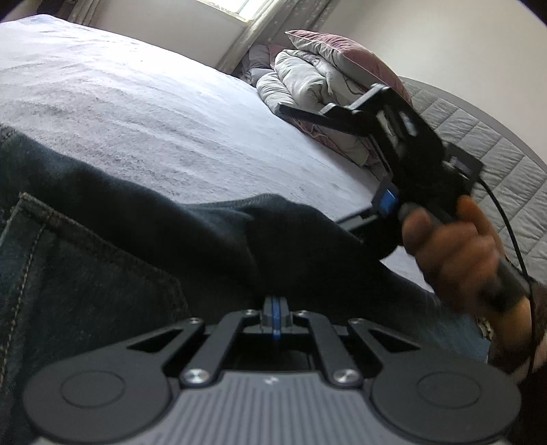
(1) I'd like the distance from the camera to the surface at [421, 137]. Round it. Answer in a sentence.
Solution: The camera sees the surface at [421, 137] at a depth of 6in.
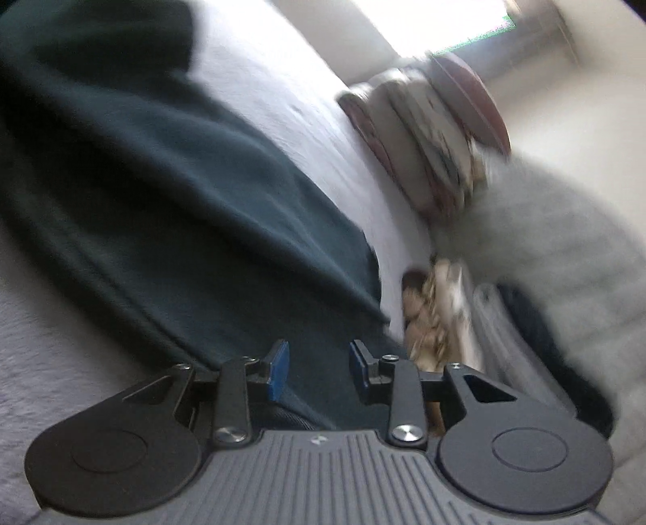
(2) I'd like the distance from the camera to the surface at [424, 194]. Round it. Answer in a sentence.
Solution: The camera sees the surface at [424, 194] at a depth of 36in.
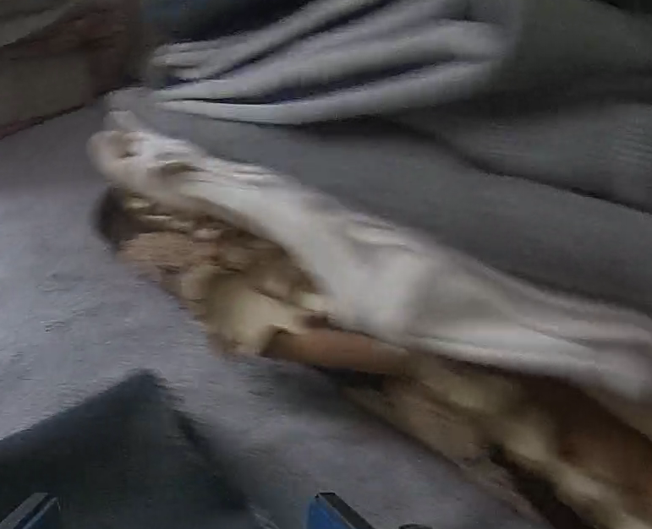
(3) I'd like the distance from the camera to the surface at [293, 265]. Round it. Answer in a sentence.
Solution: The camera sees the surface at [293, 265] at a depth of 9in.
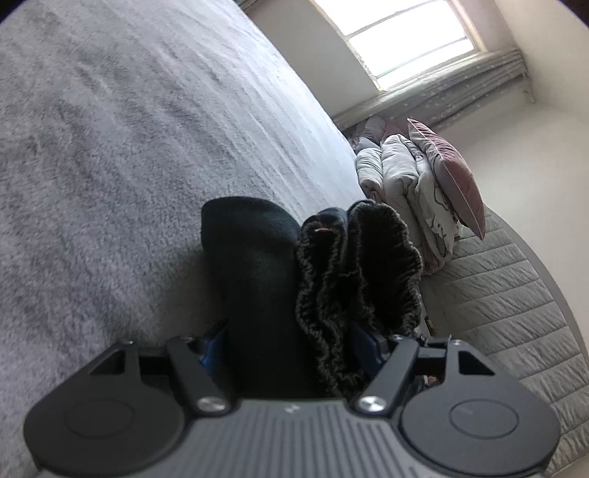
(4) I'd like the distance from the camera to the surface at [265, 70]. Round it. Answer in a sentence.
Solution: The camera sees the surface at [265, 70] at a depth of 24in.
